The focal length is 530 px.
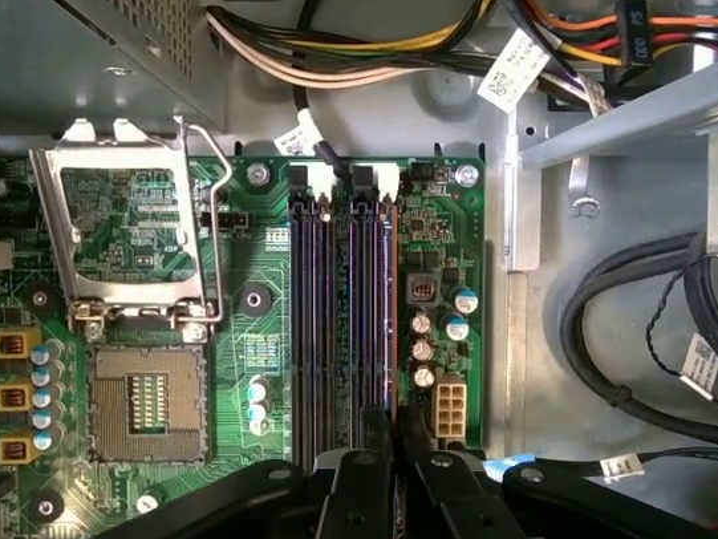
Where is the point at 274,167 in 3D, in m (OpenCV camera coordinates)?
(-0.029, -0.035, 0.180)

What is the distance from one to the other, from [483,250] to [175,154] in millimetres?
107

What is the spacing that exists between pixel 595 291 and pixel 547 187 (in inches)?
1.66

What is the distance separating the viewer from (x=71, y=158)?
15.6 centimetres

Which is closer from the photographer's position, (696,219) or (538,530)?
(538,530)

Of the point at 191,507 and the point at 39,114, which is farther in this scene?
the point at 39,114

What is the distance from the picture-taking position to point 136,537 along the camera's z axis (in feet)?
0.270

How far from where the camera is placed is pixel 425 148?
0.191 metres

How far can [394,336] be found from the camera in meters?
0.172

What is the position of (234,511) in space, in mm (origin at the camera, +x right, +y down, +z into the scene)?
(-22, 43, 93)

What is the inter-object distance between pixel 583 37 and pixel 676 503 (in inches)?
7.08

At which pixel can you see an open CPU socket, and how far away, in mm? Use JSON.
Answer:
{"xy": [145, 400], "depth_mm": 184}

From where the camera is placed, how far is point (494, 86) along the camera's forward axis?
0.158 m

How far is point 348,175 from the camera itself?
17.0 cm

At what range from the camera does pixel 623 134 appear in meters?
0.117

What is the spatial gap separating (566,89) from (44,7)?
0.154 metres

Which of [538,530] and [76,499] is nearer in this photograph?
[538,530]

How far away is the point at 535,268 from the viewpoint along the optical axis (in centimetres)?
19.0
